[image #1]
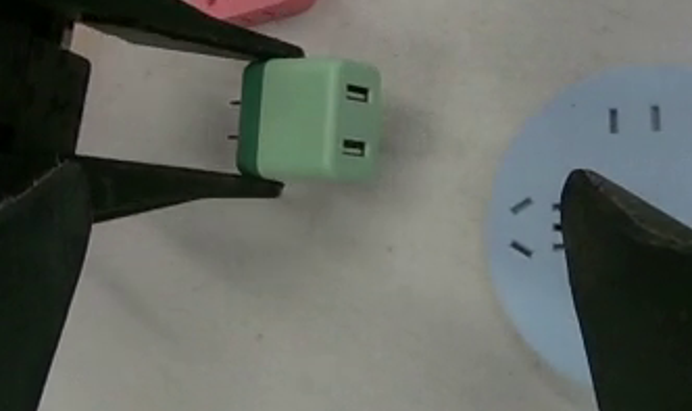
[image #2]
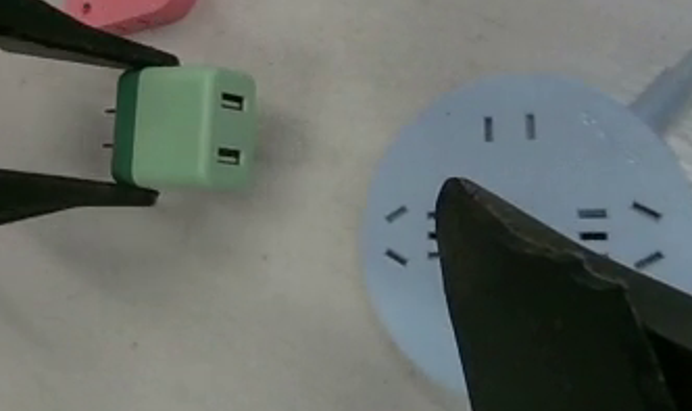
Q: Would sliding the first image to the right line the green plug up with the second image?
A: No.
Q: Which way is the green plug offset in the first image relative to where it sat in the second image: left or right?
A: Right.
